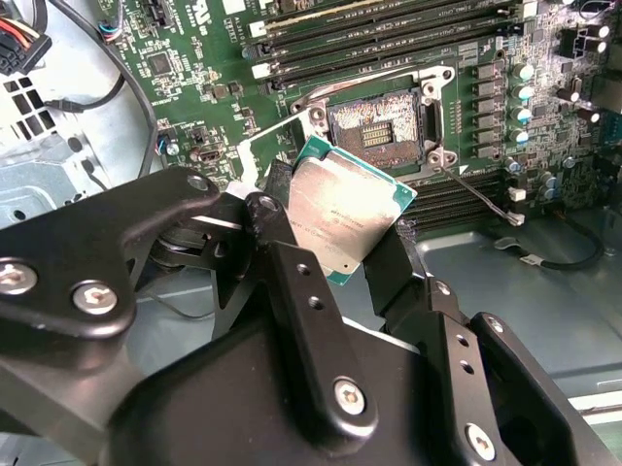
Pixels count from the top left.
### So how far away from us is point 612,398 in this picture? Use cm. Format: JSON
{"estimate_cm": 17.8}

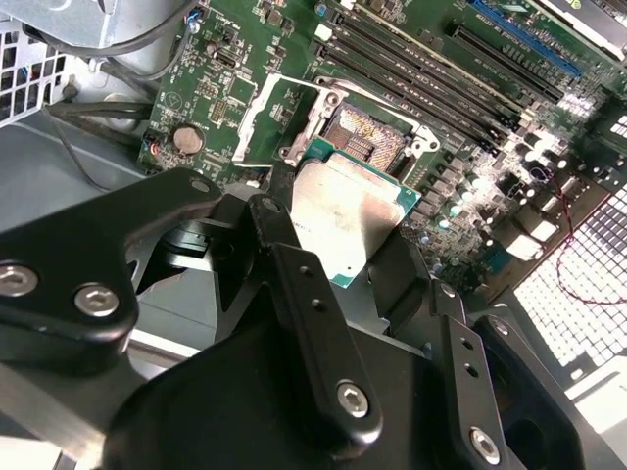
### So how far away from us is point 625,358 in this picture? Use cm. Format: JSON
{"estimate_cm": 21.3}

